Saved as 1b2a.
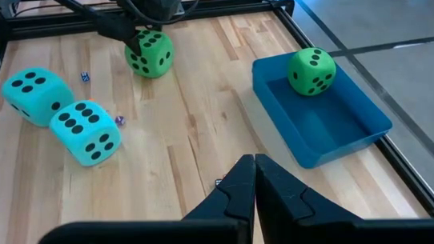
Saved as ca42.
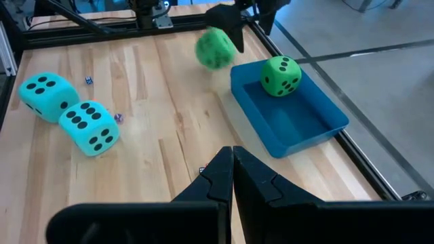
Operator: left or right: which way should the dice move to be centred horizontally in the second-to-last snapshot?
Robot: right
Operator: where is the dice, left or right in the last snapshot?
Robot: left
